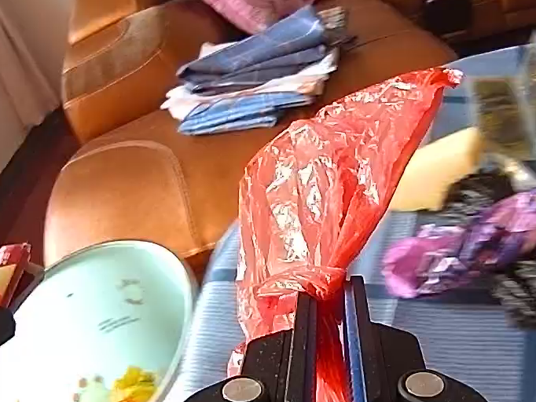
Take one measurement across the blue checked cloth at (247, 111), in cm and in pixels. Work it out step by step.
Physical size ~ 27.6 cm
Edge pixels: (182, 120), (311, 103)
Size in the image = sqrt((311 - 182)**2 + (120 - 103)**2) = 130 px
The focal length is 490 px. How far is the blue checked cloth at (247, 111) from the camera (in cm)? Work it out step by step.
Distance from the camera = focal length * physical size / size in the image = 490 * 27.6 / 130 = 104.0 cm
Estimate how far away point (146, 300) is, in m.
0.42
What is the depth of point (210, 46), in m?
1.28
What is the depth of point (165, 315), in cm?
42.8
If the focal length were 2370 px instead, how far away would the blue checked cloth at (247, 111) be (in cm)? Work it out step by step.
Distance from the camera = focal length * physical size / size in the image = 2370 * 27.6 / 130 = 503.2 cm
